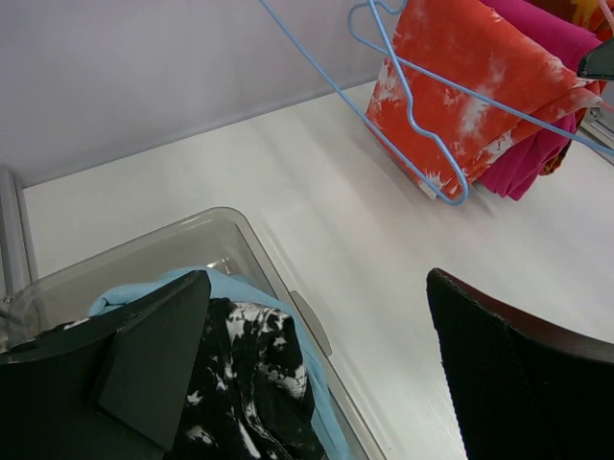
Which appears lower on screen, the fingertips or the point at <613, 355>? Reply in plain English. The point at <613, 355> is lower in the shot.
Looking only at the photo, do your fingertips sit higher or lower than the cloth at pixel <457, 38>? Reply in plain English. The fingertips are lower in the photo.
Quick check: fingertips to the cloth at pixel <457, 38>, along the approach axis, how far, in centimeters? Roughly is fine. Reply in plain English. Ignoring sideways offset, the cloth at pixel <457, 38> is ahead of the fingertips along the gripper's axis by 39 centimeters.
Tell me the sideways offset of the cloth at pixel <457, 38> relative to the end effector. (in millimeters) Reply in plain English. The side offset from the fingertips to the cloth at pixel <457, 38> works out to 170 millimeters right.
